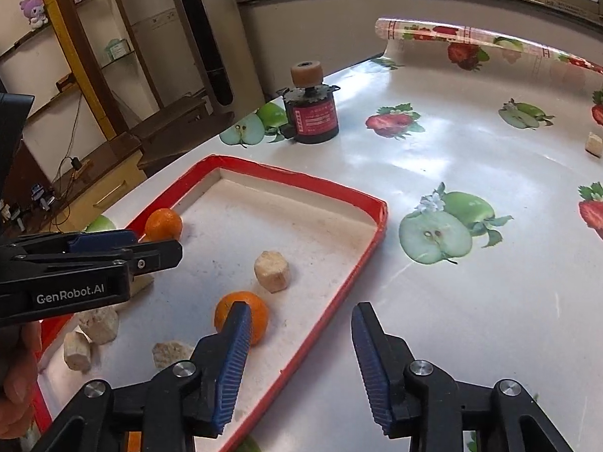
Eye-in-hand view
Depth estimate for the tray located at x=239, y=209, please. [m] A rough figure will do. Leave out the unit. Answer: 0.29
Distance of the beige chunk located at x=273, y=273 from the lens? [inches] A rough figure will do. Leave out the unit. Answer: 8
